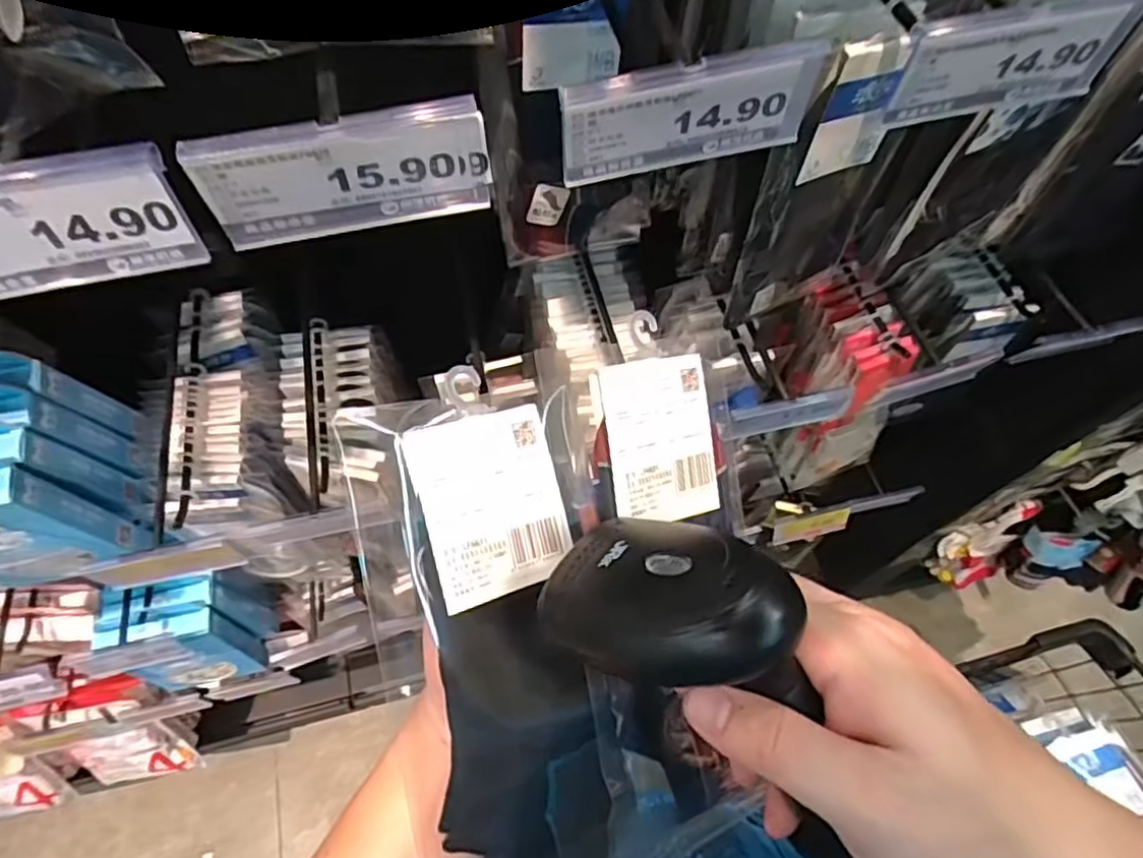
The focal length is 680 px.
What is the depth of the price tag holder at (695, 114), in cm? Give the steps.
Edge pixels: (561, 139), (817, 86)
True size ≈ 10.3 cm
Size in pixels = sqrt((817 - 561)^2 + (139 - 86)^2) = 261 px
Distance = focal length * true size / size in pixels = 680 * 10.3 / 261 = 26.8 cm
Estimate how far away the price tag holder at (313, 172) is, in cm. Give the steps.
Edge pixels: (198, 194), (487, 148)
True size ≈ 10.9 cm
Size in pixels = sqrt((487 - 198)^2 + (194 - 148)^2) = 293 px
Distance = focal length * true size / size in pixels = 680 * 10.9 / 293 = 25.3 cm
